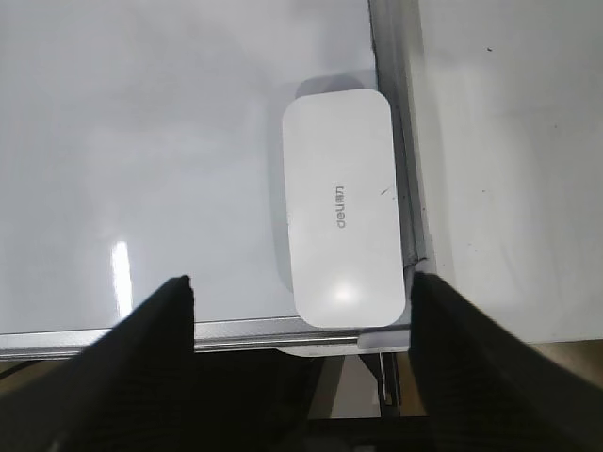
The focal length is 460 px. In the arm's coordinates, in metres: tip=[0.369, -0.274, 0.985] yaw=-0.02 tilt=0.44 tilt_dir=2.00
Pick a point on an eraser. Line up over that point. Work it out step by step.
Eraser: pixel (343, 208)
Spot straight below the gripper: (344, 244)
Error right in the image ≈ 0.000 m
Error up in the image ≈ 0.021 m
Image right, in the arm's axes = (cos(yaw), sin(yaw)) = (cos(-0.02), sin(-0.02)) = (1.000, -0.020)
Image up, in the arm's axes = (-sin(yaw), cos(yaw)) = (0.020, 1.000)
Move = error right · image right + error up · image up = 0.000 · (1.000, -0.020) + 0.021 · (0.020, 1.000) = (0.000, 0.021) m
Target = tip + move = (0.369, -0.274) + (0.000, 0.021) = (0.369, -0.253) m
Length of the move = √(0.000² + 0.021²) = 0.021 m
Lined up before the move (within 0.02 m)? 0.021 ≥ 0.02, so no
